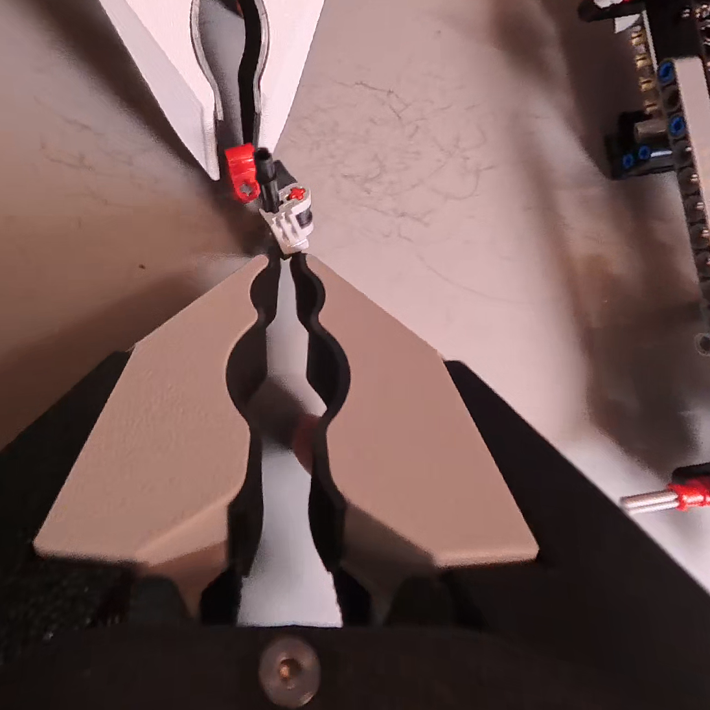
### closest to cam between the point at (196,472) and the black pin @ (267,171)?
The point at (196,472).

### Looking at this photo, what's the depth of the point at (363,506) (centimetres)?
7 centimetres.

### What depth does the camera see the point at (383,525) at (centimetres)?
7 centimetres.

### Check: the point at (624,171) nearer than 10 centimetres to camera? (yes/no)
No.

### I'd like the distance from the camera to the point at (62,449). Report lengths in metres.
0.07 metres.

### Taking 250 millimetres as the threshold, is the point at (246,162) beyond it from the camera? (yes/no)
No.

